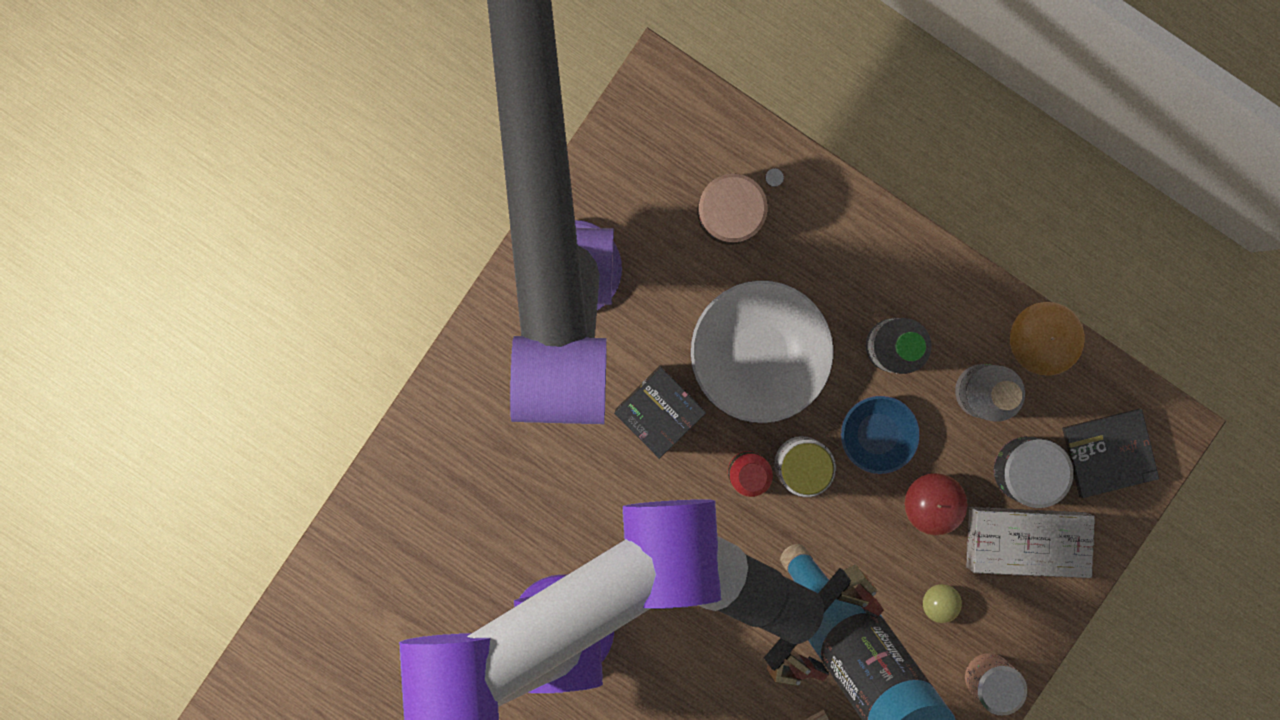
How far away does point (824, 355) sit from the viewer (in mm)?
3285

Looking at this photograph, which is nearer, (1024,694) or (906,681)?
(906,681)

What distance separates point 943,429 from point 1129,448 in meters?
0.206

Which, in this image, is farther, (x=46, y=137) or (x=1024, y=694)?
(x=46, y=137)

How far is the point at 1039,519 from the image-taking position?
3.253 meters

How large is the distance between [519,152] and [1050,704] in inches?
57.39

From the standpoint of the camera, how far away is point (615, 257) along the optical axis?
3.291 meters

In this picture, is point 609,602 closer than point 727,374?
Yes

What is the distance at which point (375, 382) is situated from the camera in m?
3.931

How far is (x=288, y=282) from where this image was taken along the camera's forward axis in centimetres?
392.9

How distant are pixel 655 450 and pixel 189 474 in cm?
100.8

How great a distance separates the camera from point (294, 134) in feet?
12.885

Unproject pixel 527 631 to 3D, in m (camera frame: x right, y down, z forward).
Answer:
(-0.105, 0.253, 2.774)

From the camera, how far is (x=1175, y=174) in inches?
146.75

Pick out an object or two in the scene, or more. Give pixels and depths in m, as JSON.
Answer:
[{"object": "jar", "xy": [805, 466], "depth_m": 3.204}, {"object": "bowl", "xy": [761, 351], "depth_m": 3.323}]

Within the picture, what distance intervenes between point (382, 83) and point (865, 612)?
1259 millimetres

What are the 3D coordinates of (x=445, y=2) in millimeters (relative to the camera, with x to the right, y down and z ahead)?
(-256, -471, 3926)

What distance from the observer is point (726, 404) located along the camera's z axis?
328.7 cm
